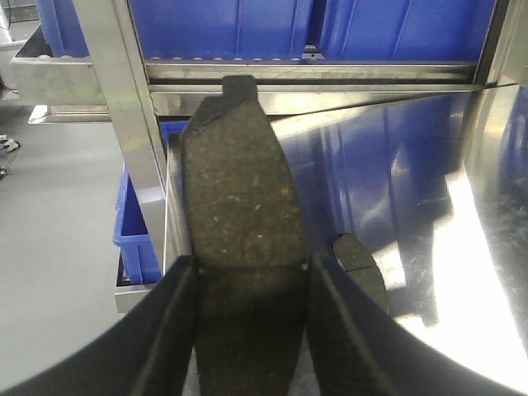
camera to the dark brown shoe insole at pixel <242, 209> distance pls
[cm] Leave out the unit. 10.8
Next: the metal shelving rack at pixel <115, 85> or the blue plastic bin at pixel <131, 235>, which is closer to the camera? metal shelving rack
